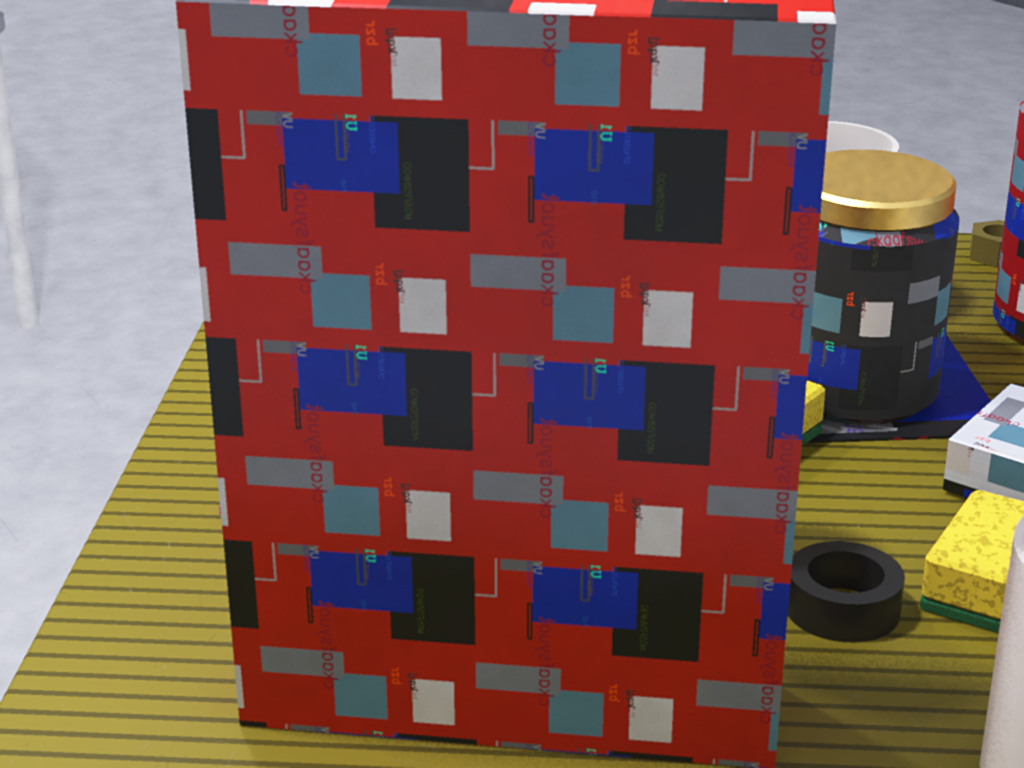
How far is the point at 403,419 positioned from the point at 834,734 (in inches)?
8.36

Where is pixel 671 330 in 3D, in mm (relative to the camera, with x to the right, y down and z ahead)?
(53, -18, 586)

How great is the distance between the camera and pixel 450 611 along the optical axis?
0.648 meters

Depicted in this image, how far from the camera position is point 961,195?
10.034 ft

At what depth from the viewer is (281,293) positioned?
0.598 meters

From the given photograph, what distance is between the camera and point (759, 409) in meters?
0.594

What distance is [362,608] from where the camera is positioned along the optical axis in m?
0.652

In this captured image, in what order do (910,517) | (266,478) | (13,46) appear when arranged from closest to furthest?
(266,478) → (910,517) → (13,46)

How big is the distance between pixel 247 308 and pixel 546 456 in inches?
4.49

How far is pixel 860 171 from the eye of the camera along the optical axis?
2.895 ft

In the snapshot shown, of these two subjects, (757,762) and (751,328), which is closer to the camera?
(751,328)

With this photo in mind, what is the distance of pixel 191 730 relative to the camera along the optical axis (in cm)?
68.3

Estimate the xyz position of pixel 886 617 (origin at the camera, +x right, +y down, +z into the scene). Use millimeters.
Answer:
(155, 96, 734)

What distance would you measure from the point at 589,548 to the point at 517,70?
0.573 feet

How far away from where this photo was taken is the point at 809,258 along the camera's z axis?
22.36 inches

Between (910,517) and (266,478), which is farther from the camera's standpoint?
(910,517)

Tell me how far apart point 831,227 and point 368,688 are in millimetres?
340
